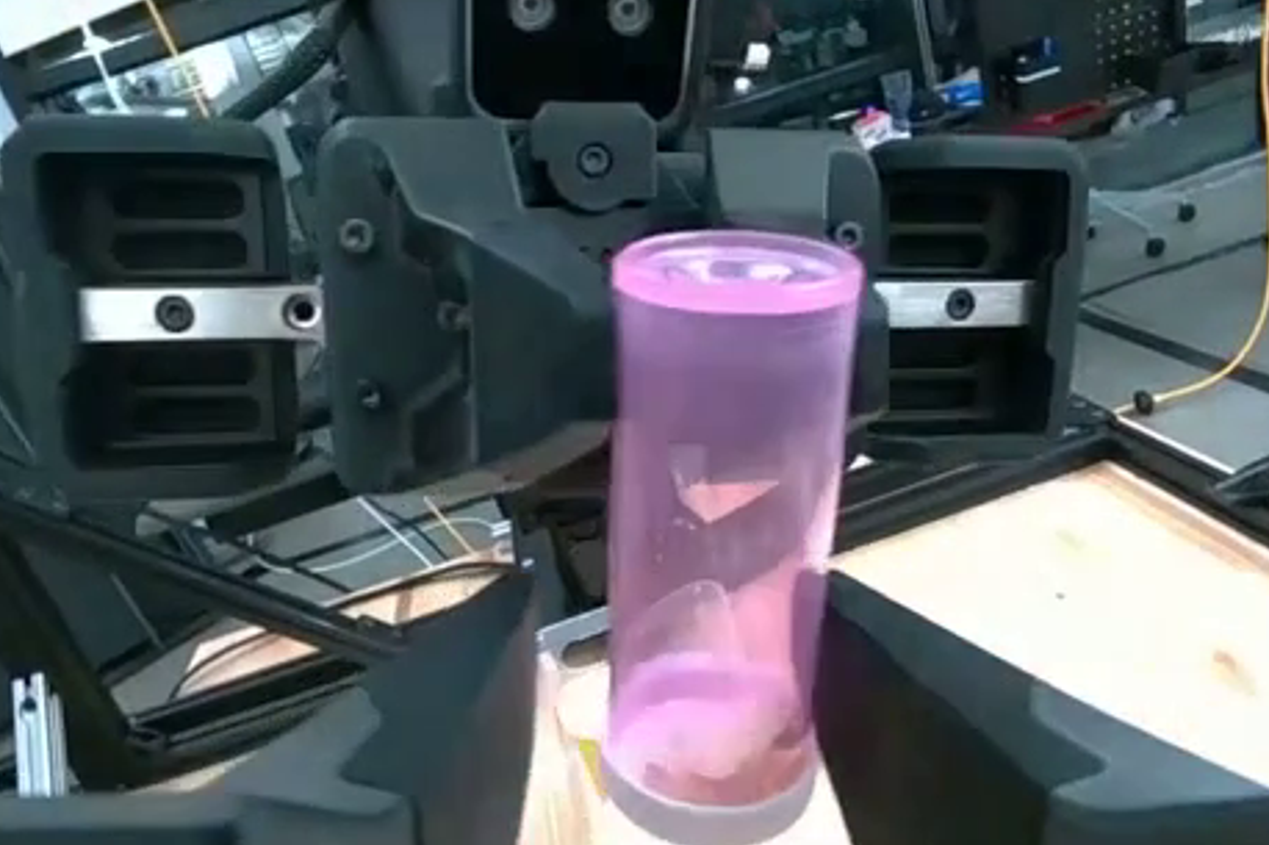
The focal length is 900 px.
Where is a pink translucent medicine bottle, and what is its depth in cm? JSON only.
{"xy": [735, 297], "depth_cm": 8.1}
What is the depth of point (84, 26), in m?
3.198
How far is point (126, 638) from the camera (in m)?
2.784
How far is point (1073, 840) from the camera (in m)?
0.055
